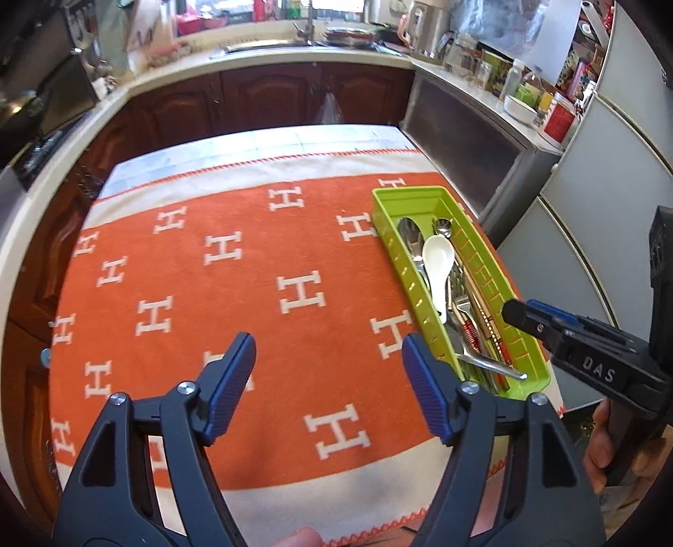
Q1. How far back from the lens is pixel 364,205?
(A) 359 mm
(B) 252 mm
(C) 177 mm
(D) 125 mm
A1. A

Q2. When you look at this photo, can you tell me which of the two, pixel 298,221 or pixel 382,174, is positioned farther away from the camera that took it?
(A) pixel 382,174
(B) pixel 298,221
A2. A

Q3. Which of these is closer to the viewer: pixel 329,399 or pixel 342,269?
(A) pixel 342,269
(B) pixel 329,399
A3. B

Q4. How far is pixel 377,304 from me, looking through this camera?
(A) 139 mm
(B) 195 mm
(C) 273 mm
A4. C

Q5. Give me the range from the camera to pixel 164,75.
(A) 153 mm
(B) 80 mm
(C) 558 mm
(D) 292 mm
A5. C

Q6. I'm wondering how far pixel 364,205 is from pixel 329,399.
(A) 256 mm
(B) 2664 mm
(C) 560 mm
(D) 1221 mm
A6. A

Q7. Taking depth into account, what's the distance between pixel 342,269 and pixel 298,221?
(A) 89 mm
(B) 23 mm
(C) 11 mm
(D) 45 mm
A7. A

